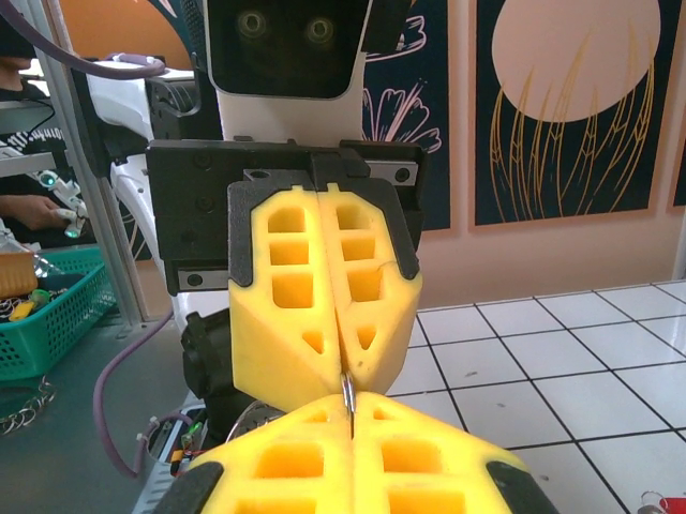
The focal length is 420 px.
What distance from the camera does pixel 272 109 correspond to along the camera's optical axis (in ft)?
0.48

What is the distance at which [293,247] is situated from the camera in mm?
116

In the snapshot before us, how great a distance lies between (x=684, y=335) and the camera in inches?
22.09

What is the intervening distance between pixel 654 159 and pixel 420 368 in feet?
1.80

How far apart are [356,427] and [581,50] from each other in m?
0.77

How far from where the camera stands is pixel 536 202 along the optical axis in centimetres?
72.7

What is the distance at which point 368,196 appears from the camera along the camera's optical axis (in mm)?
134

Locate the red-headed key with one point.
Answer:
(672,503)

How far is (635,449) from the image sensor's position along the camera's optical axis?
402 mm

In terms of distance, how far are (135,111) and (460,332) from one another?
50.1 cm

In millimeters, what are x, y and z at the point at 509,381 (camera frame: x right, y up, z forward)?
(203, -147, 513)

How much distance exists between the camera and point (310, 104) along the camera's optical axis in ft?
0.48

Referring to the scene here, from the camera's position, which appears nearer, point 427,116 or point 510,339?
point 510,339

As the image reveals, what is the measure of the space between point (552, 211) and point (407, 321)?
0.72 metres

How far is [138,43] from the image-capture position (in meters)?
0.62

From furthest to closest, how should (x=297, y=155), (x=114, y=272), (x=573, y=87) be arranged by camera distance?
(x=114, y=272) → (x=573, y=87) → (x=297, y=155)

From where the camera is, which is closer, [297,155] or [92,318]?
[297,155]

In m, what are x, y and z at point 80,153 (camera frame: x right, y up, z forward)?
(-0.404, 0.167, 0.648)
